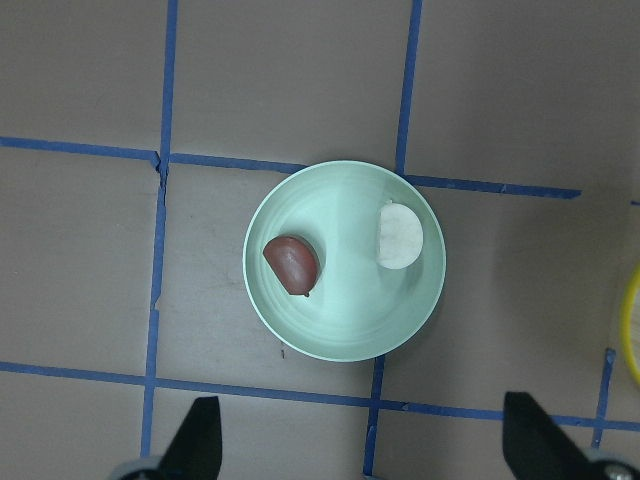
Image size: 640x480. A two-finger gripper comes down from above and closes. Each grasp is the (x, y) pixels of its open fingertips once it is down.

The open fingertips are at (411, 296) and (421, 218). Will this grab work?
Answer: No

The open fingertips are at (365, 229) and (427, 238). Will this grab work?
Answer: Yes

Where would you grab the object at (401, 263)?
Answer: [[366, 233], [428, 234]]

